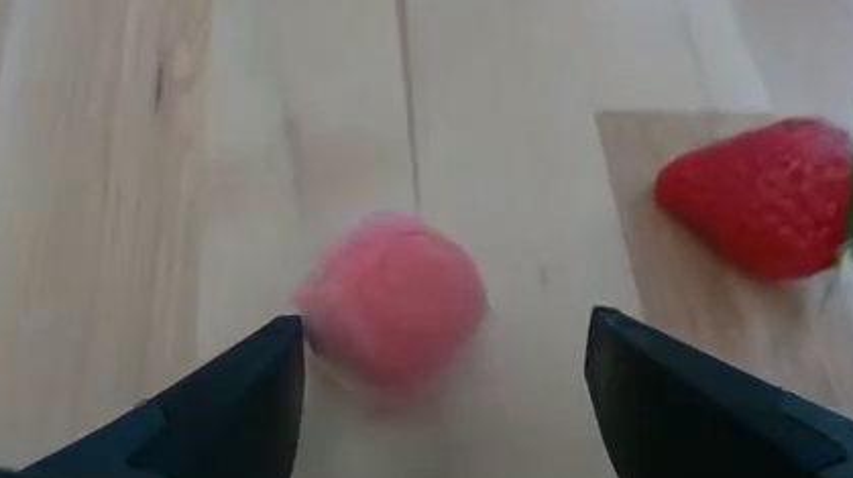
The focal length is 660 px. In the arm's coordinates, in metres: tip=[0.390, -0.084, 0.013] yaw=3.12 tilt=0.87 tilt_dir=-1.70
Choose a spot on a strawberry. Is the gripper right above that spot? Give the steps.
Strawberry: at (774, 190)
Going straight down, the gripper lands at: (441, 341)
Gap right in the picture ≈ 0.062 m
Gap up in the picture ≈ 0.029 m
Picture right, in the arm's axes = (cos(yaw), sin(yaw)) = (cos(3.12), sin(3.12)) = (-1.000, 0.022)
Picture up, in the arm's axes = (-sin(yaw), cos(yaw)) = (-0.022, -1.000)
Move = gap right * picture right + gap up * picture up = 0.062 * (-1.000, 0.022) + 0.029 * (-0.022, -1.000) = (-0.063, -0.028) m
New position = tip + move = (0.390, -0.084) + (-0.063, -0.028) = (0.327, -0.112) m
Distance to move = sqrt((-0.063)^2 + (-0.028)^2) = 0.069 m
Lined up (within 0.02 m)? 0.069 >= 0.02, so no
